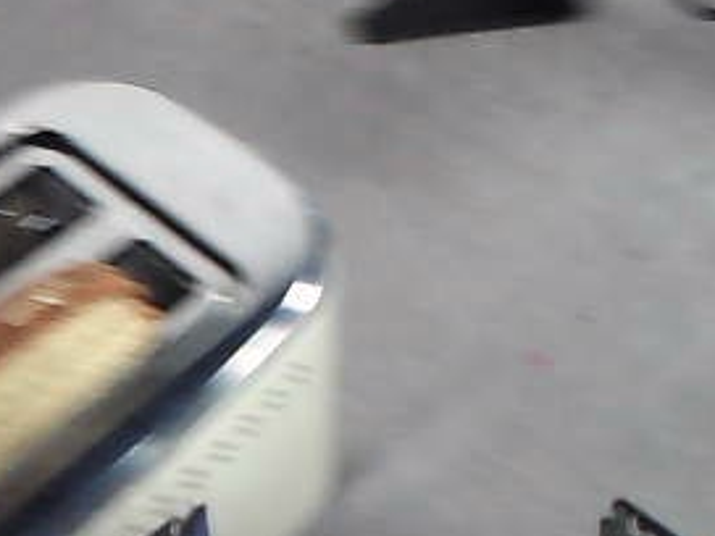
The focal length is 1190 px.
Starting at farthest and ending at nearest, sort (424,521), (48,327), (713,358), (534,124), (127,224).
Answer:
(534,124), (713,358), (424,521), (127,224), (48,327)

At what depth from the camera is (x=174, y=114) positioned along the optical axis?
18.50 inches

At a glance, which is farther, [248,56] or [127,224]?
[248,56]

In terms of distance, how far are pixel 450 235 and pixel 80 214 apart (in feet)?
0.87

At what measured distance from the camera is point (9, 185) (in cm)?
45.3

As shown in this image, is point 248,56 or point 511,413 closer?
point 511,413

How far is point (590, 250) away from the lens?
2.142 feet

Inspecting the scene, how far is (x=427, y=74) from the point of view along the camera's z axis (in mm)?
739

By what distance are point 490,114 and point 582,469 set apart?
0.24 meters

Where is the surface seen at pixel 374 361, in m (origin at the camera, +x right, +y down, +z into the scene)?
(0.009, 0.048, 0.610)

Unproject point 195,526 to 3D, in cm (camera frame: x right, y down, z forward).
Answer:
(-1.7, 2.8, 12.8)

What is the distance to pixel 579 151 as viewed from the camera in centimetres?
69.9

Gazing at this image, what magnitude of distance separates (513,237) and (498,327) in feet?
0.20

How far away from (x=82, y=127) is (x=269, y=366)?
0.13 metres

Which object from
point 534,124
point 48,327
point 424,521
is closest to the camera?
point 48,327

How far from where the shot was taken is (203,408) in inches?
15.34

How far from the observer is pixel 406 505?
560 millimetres

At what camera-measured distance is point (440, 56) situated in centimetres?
74.8

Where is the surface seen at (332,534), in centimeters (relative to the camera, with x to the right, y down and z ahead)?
(-1.2, 12.4, 55.1)

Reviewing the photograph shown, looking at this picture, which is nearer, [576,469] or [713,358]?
[576,469]

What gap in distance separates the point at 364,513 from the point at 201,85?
30.0 cm

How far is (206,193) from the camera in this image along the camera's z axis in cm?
44.3

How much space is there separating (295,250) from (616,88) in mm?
367
